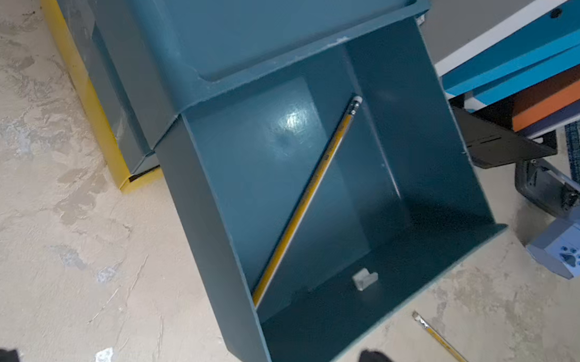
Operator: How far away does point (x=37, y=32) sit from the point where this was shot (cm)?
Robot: About 30.6cm.
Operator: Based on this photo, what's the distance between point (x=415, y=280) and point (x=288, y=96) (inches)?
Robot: About 5.4in.
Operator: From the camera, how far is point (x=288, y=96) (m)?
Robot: About 0.266m.
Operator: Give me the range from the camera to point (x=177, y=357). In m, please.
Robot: About 0.327m.
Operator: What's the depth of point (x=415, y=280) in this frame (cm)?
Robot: About 23.4cm.
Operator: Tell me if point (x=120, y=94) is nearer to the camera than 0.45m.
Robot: Yes.
